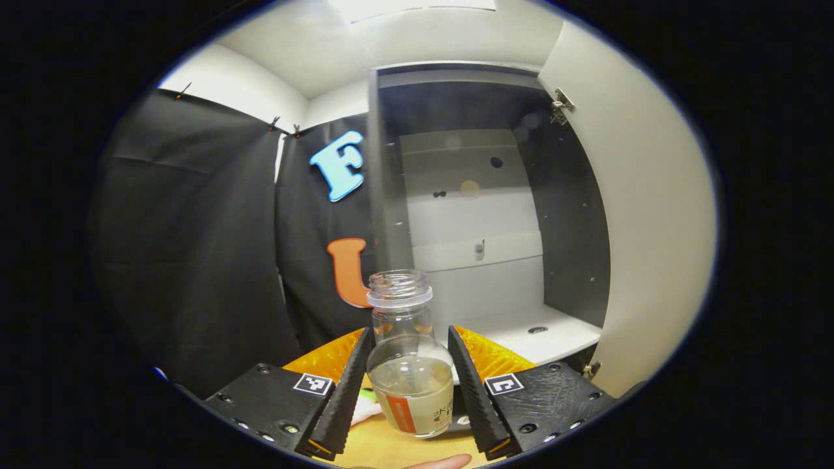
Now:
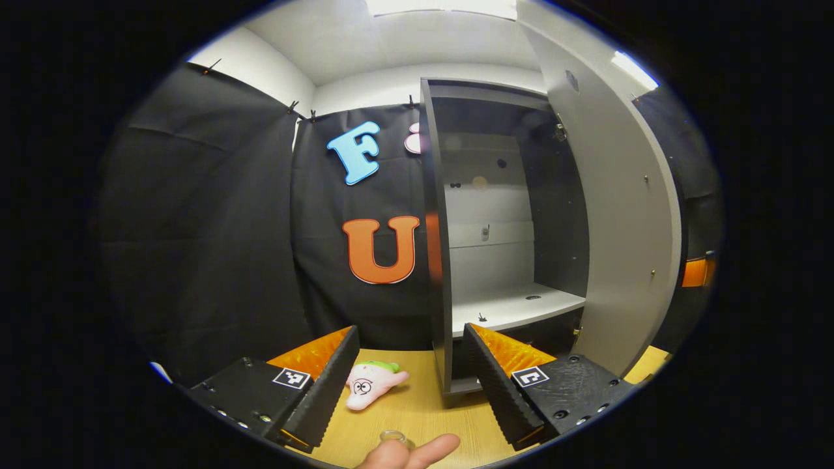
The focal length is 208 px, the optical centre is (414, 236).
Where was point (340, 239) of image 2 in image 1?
[326, 260]
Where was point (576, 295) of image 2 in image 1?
[592, 324]
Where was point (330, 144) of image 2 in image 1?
[312, 159]
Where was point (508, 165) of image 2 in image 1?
[504, 164]
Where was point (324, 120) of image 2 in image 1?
[308, 134]
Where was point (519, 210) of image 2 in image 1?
[522, 218]
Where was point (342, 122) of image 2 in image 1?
[325, 135]
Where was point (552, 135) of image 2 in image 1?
[551, 117]
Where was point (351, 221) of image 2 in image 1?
[336, 241]
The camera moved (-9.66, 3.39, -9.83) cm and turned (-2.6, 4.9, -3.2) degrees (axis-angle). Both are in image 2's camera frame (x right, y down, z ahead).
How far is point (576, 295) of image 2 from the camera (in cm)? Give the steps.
Match in image 1: (592, 324)
Lens distortion: too large to triangulate
Estimated depth ≈ 36.7 cm
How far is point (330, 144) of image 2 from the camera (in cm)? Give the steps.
Match in image 1: (312, 159)
Lens distortion: too large to triangulate
Estimated depth ≈ 82.3 cm
